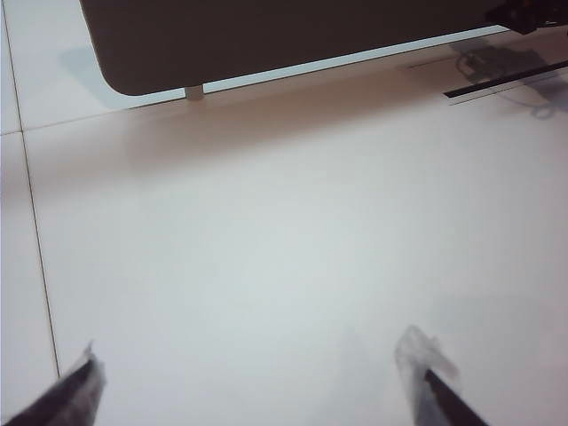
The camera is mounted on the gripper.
The dark strip at column 506, row 80 is how far from the camera? Answer in cm.
60.8
What's nearer the camera in this picture, the spot at pixel column 178, row 225 or the spot at pixel column 272, row 362?
spot at pixel column 272, row 362
Give me the depth of the spot at pixel column 542, row 371. Answer in cm.
30.0
From this vantage point, how far off is the spot at pixel column 221, row 215? Answer in cm.
38.9
what is distance of the spot at pixel column 297, row 177 to the camera
Answer in cm.
43.2
